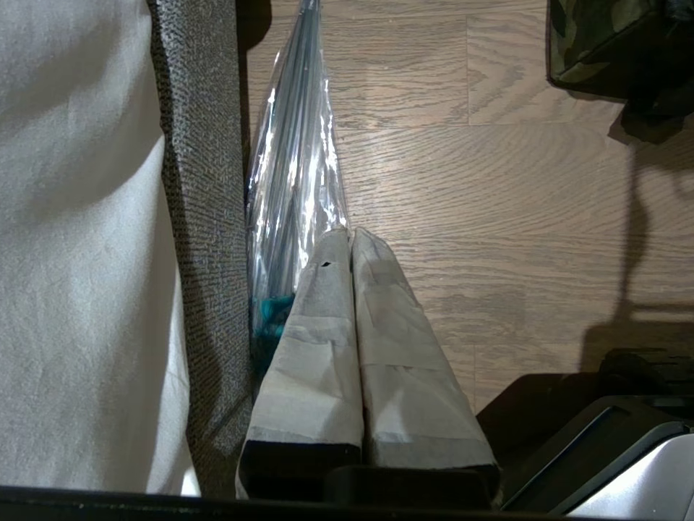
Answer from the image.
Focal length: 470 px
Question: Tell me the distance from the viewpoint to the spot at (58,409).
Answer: Around 12.9 cm.

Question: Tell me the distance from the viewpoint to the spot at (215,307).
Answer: Around 31.6 cm.

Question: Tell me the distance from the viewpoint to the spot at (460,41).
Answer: Around 56.3 cm.

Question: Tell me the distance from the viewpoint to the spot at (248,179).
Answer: Around 54.1 cm.

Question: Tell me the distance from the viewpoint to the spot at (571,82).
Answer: Around 55.9 cm.

